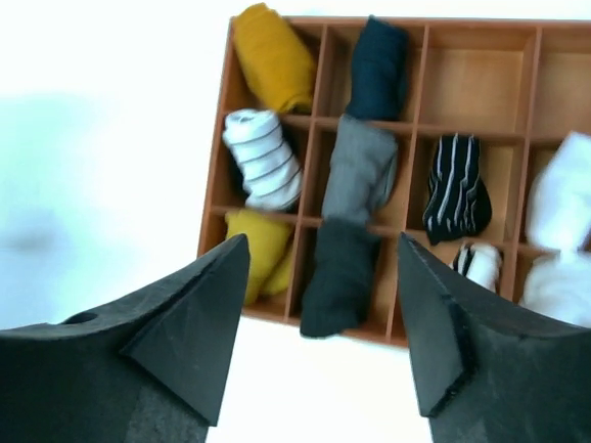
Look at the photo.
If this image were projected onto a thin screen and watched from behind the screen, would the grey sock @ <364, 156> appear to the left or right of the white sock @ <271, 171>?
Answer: Left.
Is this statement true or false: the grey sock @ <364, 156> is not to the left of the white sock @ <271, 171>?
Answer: True.
